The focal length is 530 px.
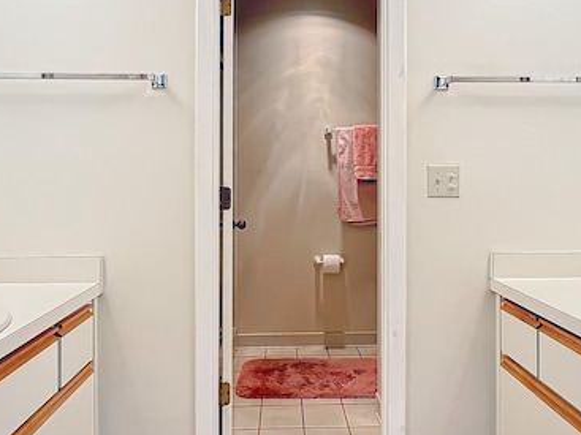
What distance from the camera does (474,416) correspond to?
1.87 meters

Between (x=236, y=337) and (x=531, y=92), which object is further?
(x=236, y=337)

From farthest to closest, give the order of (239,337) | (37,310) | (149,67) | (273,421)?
(239,337)
(273,421)
(149,67)
(37,310)

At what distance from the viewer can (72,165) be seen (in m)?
1.77

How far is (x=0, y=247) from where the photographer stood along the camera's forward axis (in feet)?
5.82

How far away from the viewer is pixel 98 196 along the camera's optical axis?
1779mm

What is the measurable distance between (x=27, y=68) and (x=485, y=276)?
1685 mm

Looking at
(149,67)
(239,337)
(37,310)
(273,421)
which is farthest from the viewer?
(239,337)

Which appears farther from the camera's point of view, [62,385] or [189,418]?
[189,418]

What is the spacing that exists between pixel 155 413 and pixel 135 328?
11.6 inches

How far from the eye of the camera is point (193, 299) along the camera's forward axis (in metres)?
1.81

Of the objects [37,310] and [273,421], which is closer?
[37,310]

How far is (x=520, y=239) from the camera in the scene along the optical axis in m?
1.82

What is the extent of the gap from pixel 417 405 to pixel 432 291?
0.39m

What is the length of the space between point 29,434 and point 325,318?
7.55 feet

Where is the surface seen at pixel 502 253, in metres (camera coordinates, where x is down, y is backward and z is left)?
(0.12, -1.81, -0.73)

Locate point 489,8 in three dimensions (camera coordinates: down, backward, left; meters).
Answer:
(-0.72, -1.75, -0.69)

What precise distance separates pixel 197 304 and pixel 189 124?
60cm

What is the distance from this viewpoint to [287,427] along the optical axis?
8.20 feet

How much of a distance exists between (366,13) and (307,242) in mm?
1522

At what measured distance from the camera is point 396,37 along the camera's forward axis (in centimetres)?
174

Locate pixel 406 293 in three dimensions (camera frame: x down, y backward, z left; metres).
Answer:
(0.25, -1.82, -0.39)

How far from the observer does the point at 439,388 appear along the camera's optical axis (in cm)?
187
